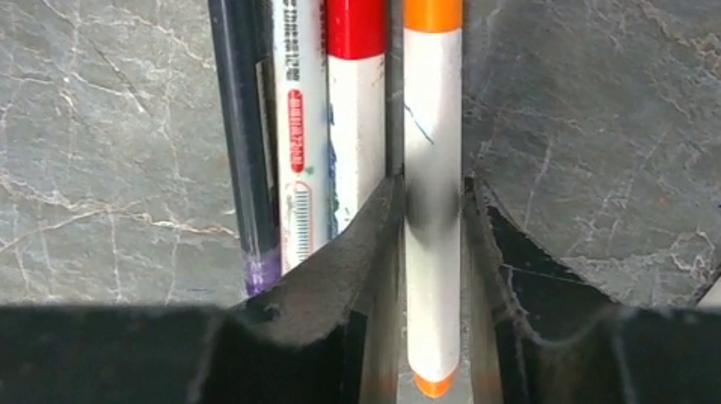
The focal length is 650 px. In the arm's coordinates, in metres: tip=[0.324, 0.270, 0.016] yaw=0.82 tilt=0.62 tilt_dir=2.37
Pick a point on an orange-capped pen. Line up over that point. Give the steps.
Orange-capped pen: pixel (432, 131)
Spot straight below the gripper: (434, 189)
Gap right in the image ≈ 0.000 m
Gap up in the image ≈ 0.015 m
Image right, in the arm's axes = (cos(yaw), sin(yaw)) = (cos(0.82), sin(0.82)) = (0.682, 0.731)
Image up, in the arm's axes = (-sin(yaw), cos(yaw)) = (-0.731, 0.682)
Move = gap right × image right + gap up × image up = 0.000 × (0.682, 0.731) + 0.015 × (-0.731, 0.682) = (-0.011, 0.010) m
Target = tip + move = (0.324, 0.270) + (-0.011, 0.010) = (0.313, 0.280) m
Length of the move = √((-0.011)² + 0.010²) = 0.015 m
Lined up to begin with (within 0.02 m)? 0.015 < 0.02, so yes
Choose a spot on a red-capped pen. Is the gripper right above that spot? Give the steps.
Red-capped pen: pixel (355, 53)
Spot straight below the gripper: (434, 189)
Gap right in the image ≈ -0.017 m
Gap up in the image ≈ 0.032 m
Image right, in the arm's axes = (cos(yaw), sin(yaw)) = (cos(0.82), sin(0.82)) = (0.682, 0.731)
Image up, in the arm's axes = (-sin(yaw), cos(yaw)) = (-0.731, 0.682)
Move = gap right × image right + gap up × image up = -0.017 × (0.682, 0.731) + 0.032 × (-0.731, 0.682) = (-0.035, 0.009) m
Target = tip + move = (0.324, 0.270) + (-0.035, 0.009) = (0.289, 0.279) m
Length of the move = √((-0.035)² + 0.009²) = 0.036 m
Lined up (within 0.02 m)? 0.036 ≥ 0.02, so no
